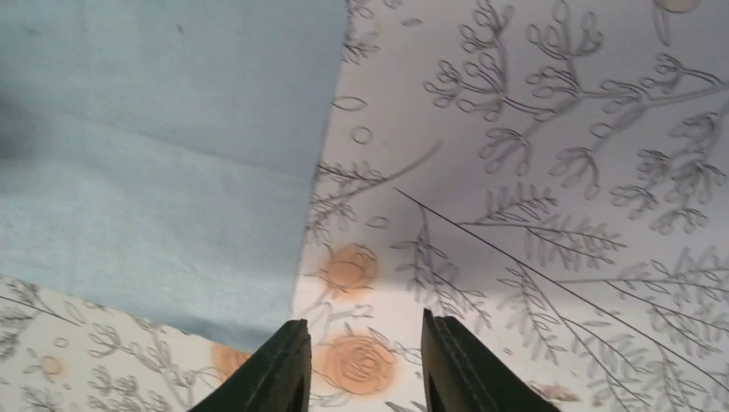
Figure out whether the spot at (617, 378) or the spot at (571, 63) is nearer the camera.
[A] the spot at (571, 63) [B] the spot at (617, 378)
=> A
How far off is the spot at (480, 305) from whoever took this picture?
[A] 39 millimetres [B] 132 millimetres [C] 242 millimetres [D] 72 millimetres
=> B
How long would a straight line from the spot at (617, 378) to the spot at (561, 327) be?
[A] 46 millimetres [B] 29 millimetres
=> B
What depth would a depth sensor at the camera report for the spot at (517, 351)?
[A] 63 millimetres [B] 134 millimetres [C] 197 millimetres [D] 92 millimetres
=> B
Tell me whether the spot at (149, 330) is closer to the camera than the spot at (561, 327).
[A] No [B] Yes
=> A
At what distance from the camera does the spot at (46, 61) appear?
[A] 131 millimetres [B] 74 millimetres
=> A
